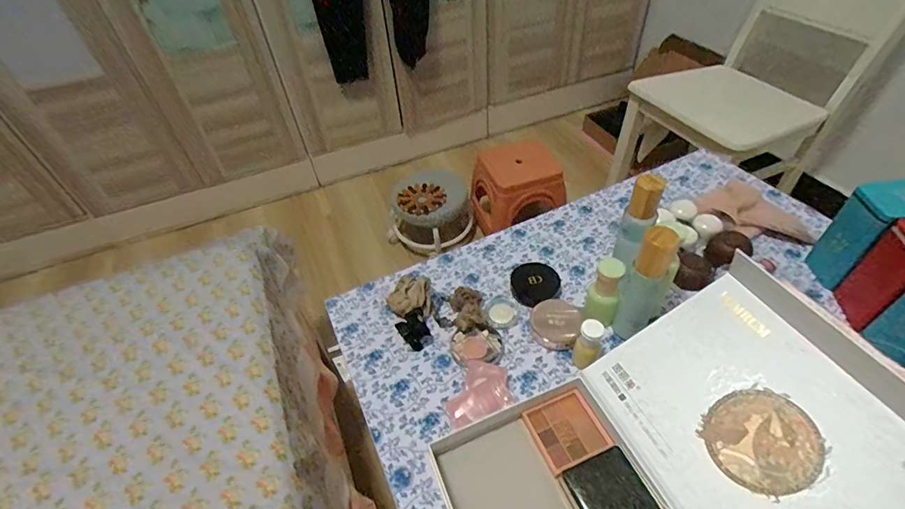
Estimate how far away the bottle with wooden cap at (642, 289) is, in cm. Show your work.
Edge pixels: (670, 228), (622, 338)
True size ≈ 14.5 cm
Size in pixels = sqrt((670 - 622)^2 + (338 - 228)^2) = 120 px
Focal length ≈ 430 px
Distance = focal length * true size / size in pixels = 430 * 14.5 / 120 = 52.0 cm
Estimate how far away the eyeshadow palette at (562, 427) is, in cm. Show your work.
Edge pixels: (551, 398), (584, 460)
True size ≈ 7.9 cm
Size in pixels = sqrt((584 - 551)^2 + (460 - 398)^2) = 70 px
Distance = focal length * true size / size in pixels = 430 * 7.9 / 70 = 48.5 cm
